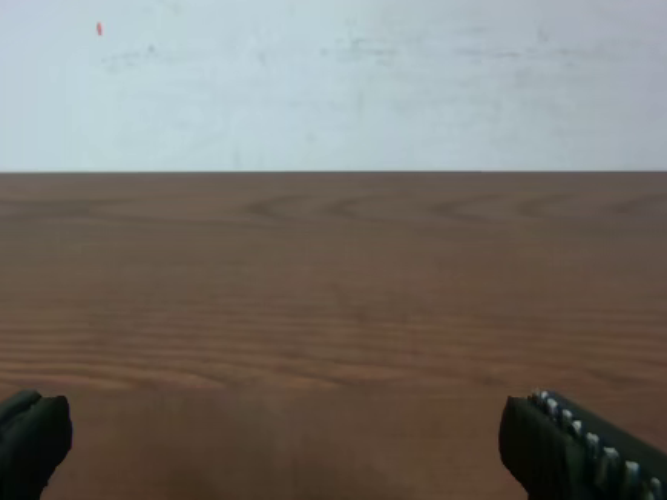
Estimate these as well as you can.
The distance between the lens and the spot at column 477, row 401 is 32.4 centimetres.
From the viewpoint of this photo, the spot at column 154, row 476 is 26.2 centimetres away.
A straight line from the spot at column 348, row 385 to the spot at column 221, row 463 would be 9.5 centimetres long.
